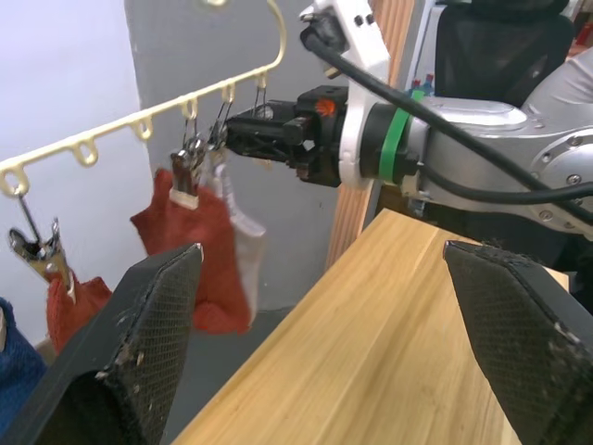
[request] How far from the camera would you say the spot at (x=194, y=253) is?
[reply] 99 mm
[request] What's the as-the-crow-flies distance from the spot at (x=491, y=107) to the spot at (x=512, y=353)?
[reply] 170 mm
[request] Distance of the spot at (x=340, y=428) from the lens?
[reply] 313 mm
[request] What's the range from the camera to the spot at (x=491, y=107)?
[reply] 200 mm
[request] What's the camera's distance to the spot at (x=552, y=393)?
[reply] 62 mm
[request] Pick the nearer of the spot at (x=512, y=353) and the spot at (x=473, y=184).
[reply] The spot at (x=512, y=353)
